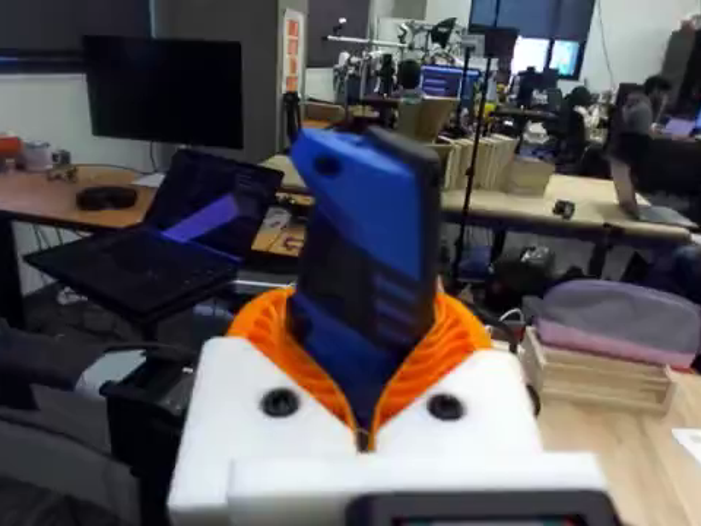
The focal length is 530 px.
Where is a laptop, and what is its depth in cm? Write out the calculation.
Position in the image: (148, 268)
Opposite edges: (88, 296), (272, 169)
Size in pixels = √((272 − 88)² + (296 − 169)²) = 224 px
Physical size ≈ 41.3 cm
Distance from the camera = focal length × physical size ÷ size in pixels = 530 × 41.3 ÷ 224 = 97.7 cm
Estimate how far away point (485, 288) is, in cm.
233.1
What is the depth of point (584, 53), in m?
5.562
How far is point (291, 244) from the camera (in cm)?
146.5
